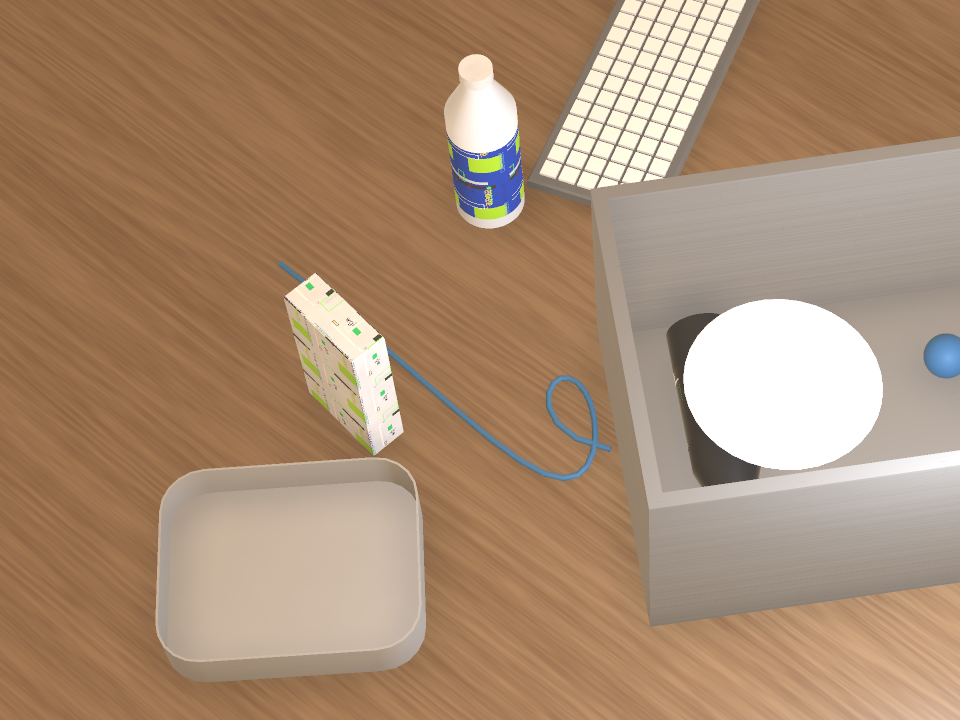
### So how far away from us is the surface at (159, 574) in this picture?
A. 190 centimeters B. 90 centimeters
A. 190 centimeters

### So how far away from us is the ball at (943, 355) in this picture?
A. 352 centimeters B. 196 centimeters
B. 196 centimeters

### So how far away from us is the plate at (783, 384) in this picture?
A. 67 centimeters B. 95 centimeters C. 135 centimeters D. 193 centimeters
D. 193 centimeters

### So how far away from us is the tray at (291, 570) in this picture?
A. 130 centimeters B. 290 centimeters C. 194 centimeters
C. 194 centimeters

